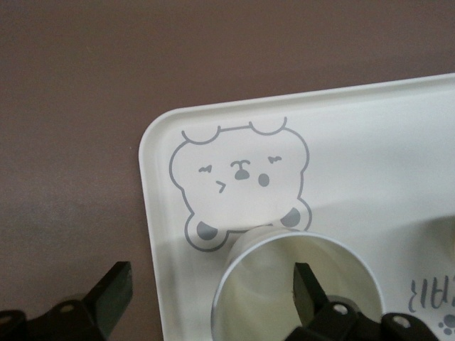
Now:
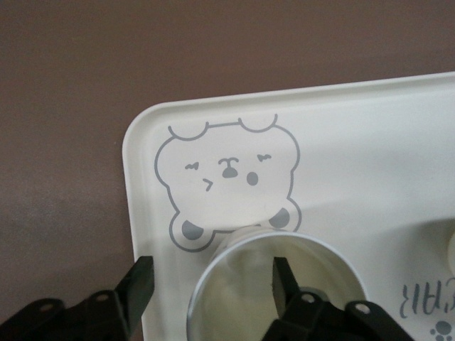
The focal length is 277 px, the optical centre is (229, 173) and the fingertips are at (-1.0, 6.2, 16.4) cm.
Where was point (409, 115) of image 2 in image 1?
[413, 115]
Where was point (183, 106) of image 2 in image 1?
[195, 112]
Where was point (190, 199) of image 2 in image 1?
[204, 201]
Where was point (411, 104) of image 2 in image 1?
[415, 105]
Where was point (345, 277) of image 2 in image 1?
[358, 274]
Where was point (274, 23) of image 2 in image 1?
[280, 28]
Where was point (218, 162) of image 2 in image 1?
[230, 164]
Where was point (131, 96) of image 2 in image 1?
[145, 102]
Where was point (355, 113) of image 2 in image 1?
[362, 114]
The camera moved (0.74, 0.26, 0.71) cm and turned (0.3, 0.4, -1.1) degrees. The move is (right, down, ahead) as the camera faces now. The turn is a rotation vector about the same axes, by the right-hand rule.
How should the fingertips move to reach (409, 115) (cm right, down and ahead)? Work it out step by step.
Same point in image 1: (413, 115)
Lens distortion: small
With the camera's turn undone = (413, 115) rotated by (-0.3, -0.4, 1.1) degrees = (411, 120)
Disparity in y = 120 - 115 = 5 px, too small to triangulate
Depth by eye ~ 20.3 cm
Right of the camera = (x - centre x) * depth / focal length = (409 - 229) * 20.3 / 277 = 13.2 cm
Down from the camera = (y - centre y) * depth / focal length = (115 - 173) * 20.3 / 277 = -4.3 cm
From the fingertips = (right, down, depth) - fingertips = (13.2, -4.3, 20.3) - (-1.0, 6.2, 16.4) = (14.2, -10.5, 3.9) cm
Is that point where the fingertips would close? no
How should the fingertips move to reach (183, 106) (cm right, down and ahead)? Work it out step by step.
Same point in image 1: (195, 112)
Lens distortion: small, but the parallax is too slight for a reliable depth
Depth by eye ~ 19.0 cm
Right of the camera = (x - centre x) * depth / focal length = (183 - 229) * 19.0 / 277 = -3.2 cm
Down from the camera = (y - centre y) * depth / focal length = (106 - 173) * 19.0 / 277 = -4.6 cm
From the fingertips = (right, down, depth) - fingertips = (-3.2, -4.6, 19.0) - (-1.0, 6.2, 16.4) = (-2.2, -10.8, 2.6) cm
Is that point where the fingertips would close? no
